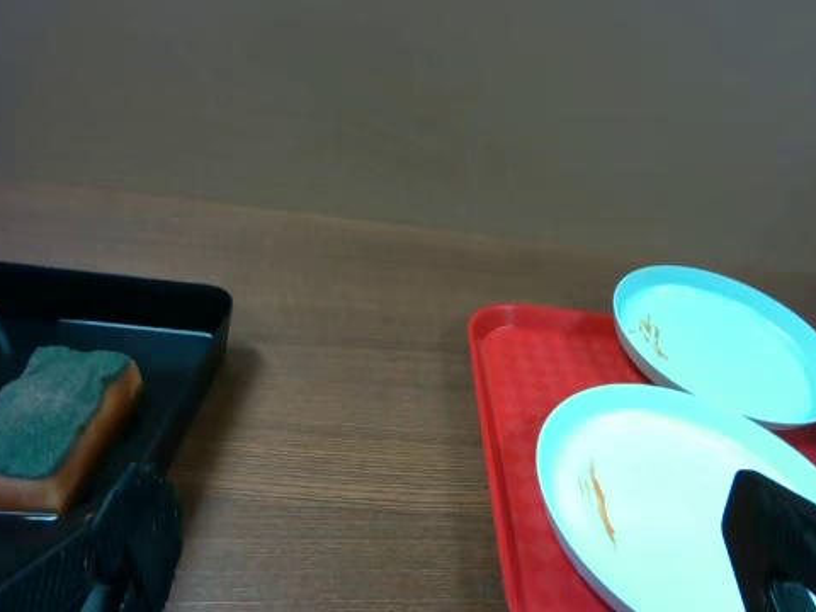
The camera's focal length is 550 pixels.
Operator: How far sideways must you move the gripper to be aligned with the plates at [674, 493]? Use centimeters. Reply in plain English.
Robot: Lining my fingers up with the plates at [674, 493] takes a sideways move of 13.6cm to the right.
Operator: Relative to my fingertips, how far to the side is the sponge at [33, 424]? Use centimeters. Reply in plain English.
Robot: The lateral move that lines the hand up with the sponge at [33, 424] is 19.6cm to the left.
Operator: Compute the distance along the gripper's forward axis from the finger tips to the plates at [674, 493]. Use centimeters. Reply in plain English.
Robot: The along-axis distance from the fingertips to the plates at [674, 493] works out to 17.7cm.
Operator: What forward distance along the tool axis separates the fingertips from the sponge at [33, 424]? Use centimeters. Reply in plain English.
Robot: Along where the gripper points, the separation between its tips and the sponge at [33, 424] is 13.6cm.
